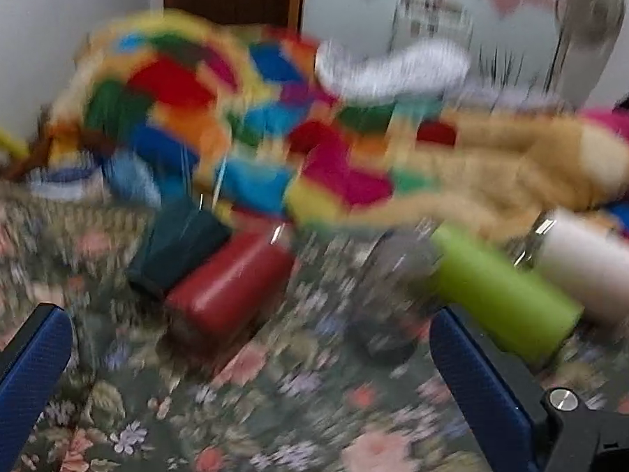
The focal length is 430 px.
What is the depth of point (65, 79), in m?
1.855
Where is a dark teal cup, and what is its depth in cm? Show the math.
Pixel: (177, 243)
Edges: (134, 290), (207, 209)
Size in the image = √((207 - 134)² + (290 - 209)²) = 109 px
Actual size ≈ 9.5 cm
Depth = focal length · actual size / size in the image = 430 · 9.5 / 109 = 37.5 cm
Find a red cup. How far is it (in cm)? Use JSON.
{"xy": [230, 285], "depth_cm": 32.6}
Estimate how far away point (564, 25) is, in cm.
140.2
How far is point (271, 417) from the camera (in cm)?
28.1
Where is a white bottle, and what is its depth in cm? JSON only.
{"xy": [596, 264], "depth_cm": 30.6}
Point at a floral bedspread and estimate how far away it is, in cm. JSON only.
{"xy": [264, 442], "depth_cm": 26.4}
